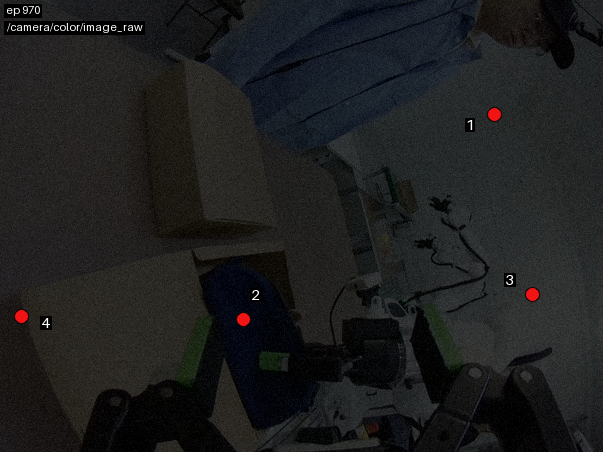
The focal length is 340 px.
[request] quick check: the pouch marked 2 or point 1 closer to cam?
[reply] The pouch marked 2
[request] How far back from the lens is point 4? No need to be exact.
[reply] Approx. 0.2 meters
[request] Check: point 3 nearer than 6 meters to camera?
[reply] Yes
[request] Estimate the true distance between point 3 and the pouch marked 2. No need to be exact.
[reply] Approx. 3.3 meters
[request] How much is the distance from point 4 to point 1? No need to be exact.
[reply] Approx. 4.0 meters
